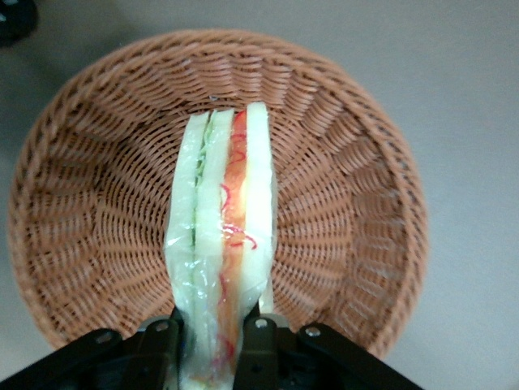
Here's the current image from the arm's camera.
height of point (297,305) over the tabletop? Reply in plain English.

It's 15 millimetres up.

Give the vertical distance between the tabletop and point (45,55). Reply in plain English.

It's 0 millimetres up.

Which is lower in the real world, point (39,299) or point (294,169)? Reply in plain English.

It's point (294,169).

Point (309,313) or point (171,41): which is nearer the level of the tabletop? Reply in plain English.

It's point (309,313).

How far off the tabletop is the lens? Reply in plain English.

The camera is at 264 millimetres.

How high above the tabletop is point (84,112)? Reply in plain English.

It's 47 millimetres up.

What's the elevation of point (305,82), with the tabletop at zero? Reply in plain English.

Its height is 48 millimetres.

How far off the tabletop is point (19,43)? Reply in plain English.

Its height is 0 millimetres.

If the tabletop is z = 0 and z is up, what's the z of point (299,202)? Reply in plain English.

It's 18 millimetres up.

